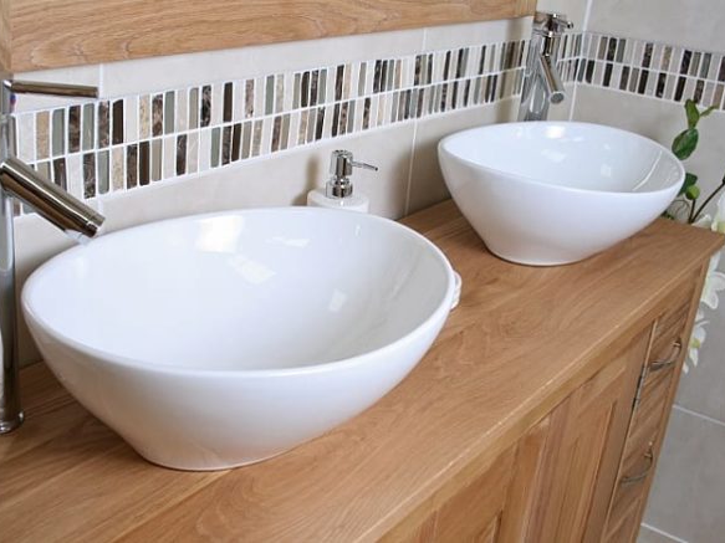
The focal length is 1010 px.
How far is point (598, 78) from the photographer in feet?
6.92

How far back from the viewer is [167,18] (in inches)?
43.2

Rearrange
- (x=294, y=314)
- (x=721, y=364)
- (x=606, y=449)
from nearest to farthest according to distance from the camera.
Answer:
(x=294, y=314)
(x=606, y=449)
(x=721, y=364)

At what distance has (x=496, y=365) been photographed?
1.21m

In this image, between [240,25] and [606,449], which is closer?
[240,25]

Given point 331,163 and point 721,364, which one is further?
point 721,364

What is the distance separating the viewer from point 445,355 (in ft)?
4.00

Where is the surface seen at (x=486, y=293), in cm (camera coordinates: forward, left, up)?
(142, -17, -3)

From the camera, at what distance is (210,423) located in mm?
824

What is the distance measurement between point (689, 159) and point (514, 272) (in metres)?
0.74

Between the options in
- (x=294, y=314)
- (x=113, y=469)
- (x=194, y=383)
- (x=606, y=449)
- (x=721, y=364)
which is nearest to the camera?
(x=194, y=383)

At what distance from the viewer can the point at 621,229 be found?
1460mm

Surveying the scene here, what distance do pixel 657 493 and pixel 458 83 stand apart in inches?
47.0

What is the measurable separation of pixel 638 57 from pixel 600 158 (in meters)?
0.42

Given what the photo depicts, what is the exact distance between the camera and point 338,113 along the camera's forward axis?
1.43 meters

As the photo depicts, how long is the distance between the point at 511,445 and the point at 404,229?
0.92 feet

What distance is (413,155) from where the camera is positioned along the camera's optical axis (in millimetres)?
1640

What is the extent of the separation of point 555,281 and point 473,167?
0.21 m

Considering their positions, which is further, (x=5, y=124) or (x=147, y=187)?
(x=147, y=187)

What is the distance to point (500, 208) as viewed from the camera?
1444 millimetres

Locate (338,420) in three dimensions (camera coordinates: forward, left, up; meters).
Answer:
(0.90, 0.02, -0.13)

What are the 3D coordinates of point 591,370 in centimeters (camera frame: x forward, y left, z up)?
(133, -30, -13)

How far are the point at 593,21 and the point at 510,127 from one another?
1.69 feet
